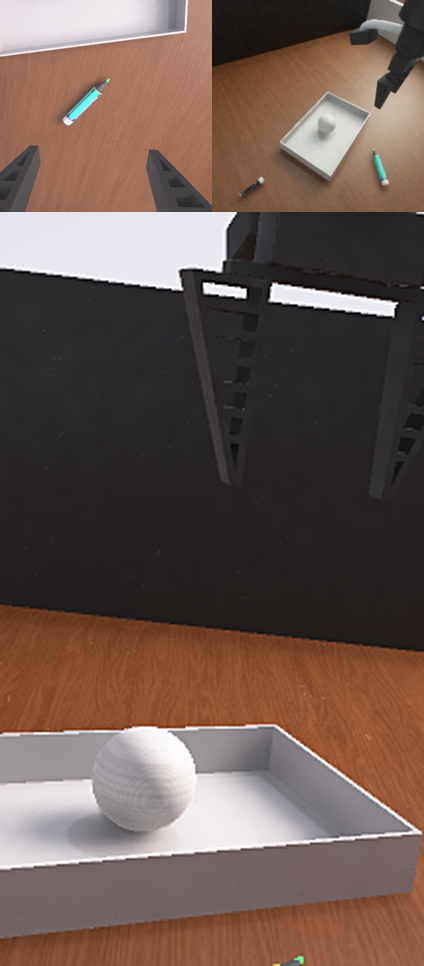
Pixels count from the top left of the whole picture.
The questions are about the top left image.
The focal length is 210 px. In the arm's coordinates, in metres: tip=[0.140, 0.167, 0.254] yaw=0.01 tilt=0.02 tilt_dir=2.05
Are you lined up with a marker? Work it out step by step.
Marker: at (85, 103)
Where the gripper would land: (97, 61)
Error right in the image: about -0.017 m
Error up in the image: about -0.061 m
Image right, in the arm's axes = (cos(yaw), sin(yaw)) = (cos(0.01), sin(0.01)) = (1.000, 0.010)
Image up, in the arm's axes = (-sin(yaw), cos(yaw)) = (-0.010, 1.000)
Move = error right * image right + error up * image up = -0.017 * (1.000, 0.010) + (-0.061) * (-0.010, 1.000) = (-0.016, -0.061) m
Goal = tip + move = (0.140, 0.167) + (-0.016, -0.061) = (0.124, 0.106) m
Distance to move = sqrt((-0.016)^2 + (-0.061)^2) = 0.063 m
Lined up (within 0.02 m)? 0.063 >= 0.02, so no
